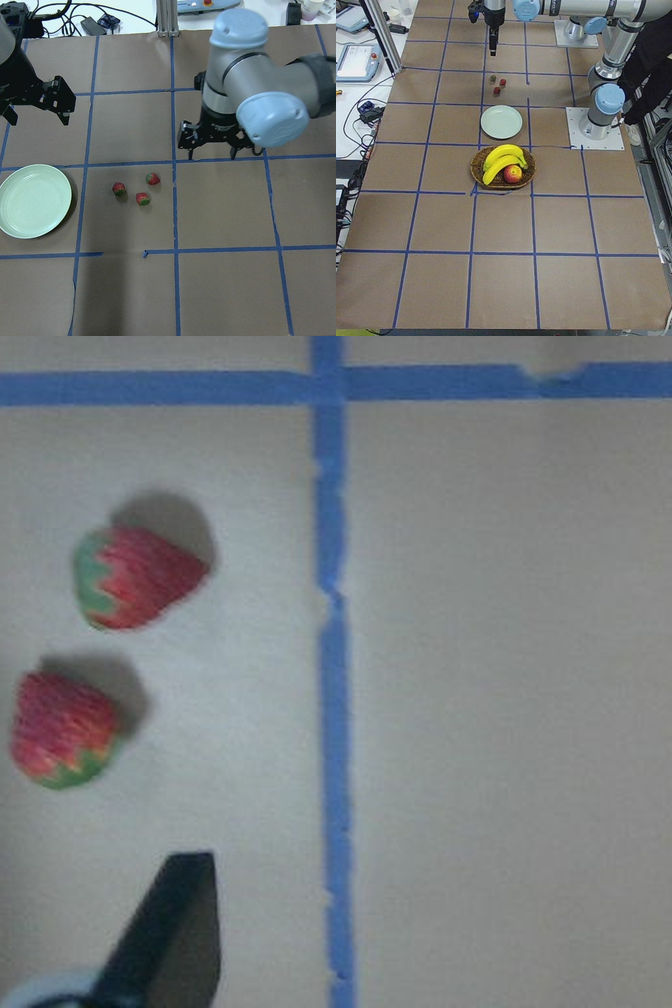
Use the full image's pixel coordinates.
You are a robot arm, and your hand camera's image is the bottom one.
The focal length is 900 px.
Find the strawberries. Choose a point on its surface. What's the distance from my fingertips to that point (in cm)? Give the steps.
Where the fingertips would meet: at (485, 870), depth ≈ 16.0 cm
Strawberries: at (136, 573), depth ≈ 24.9 cm
Forward = object depth - fingertip depth = 24.9 - 16.0 = 8.9 cm
Right of the fingertips ≈ -9.0 cm
Down from the fingertips ≈ -5.0 cm
Distance = sqrt(forward^2 + right^2 + down^2) = sqrt(8.9^2 + (-9.0)^2 + (-5.0)^2) = 13.6 cm
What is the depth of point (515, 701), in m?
0.279
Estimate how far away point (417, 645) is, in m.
0.276
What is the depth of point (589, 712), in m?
0.278
